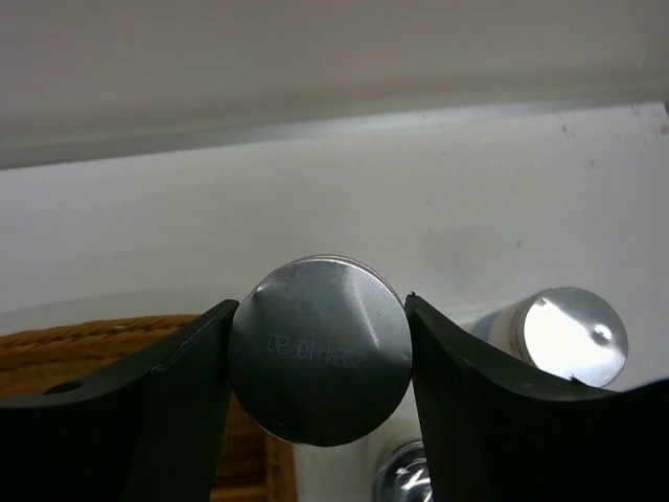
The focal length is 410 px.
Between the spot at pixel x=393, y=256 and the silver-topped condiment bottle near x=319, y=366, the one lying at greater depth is the spot at pixel x=393, y=256.
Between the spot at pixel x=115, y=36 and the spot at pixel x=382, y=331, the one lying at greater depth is the spot at pixel x=115, y=36.
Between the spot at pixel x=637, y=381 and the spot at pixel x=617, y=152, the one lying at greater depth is the spot at pixel x=617, y=152.
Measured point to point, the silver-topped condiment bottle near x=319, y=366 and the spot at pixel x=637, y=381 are 0.356 meters apart.
